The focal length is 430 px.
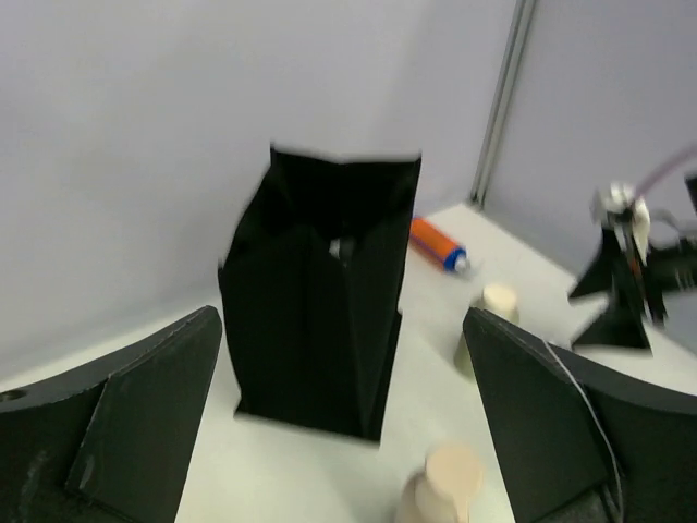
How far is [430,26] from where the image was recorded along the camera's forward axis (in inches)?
28.82

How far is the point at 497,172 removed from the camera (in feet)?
3.317

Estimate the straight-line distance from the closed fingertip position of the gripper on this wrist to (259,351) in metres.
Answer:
0.334

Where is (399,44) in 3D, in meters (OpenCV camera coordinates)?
(0.083, -0.376, 0.717)

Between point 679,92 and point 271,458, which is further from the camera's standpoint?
point 679,92

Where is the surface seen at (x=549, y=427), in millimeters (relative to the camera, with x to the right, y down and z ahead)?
(43, 35, 91)

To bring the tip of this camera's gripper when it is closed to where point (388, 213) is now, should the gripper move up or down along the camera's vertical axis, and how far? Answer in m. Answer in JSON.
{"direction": "up", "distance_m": 0.091}

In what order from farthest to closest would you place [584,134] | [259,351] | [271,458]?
[584,134]
[271,458]
[259,351]

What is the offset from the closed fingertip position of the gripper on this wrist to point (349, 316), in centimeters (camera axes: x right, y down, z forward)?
(0.1, 2.9, 25.5)

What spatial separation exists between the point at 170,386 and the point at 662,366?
2.604 feet

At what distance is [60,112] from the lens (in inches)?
19.98

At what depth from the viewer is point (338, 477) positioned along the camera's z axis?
1.742 feet

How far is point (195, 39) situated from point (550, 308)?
2.312 feet

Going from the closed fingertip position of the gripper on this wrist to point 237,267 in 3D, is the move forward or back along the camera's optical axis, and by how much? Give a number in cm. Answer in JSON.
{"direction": "forward", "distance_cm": 24.5}

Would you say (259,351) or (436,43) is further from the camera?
(436,43)

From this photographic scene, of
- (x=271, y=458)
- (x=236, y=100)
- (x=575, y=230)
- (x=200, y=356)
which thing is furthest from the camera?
(x=575, y=230)

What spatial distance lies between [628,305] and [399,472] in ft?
1.096

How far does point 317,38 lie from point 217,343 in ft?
2.002

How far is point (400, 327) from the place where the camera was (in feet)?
2.358

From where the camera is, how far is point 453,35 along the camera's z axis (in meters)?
0.769

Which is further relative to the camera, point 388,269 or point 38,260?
point 38,260

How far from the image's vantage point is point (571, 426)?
3.25 inches

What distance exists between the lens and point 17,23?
446mm

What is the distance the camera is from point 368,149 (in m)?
0.811

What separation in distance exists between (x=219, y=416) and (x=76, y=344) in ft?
0.942

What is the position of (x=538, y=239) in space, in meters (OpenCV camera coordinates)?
(0.423, -0.059, 0.948)

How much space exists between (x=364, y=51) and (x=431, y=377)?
0.531 meters
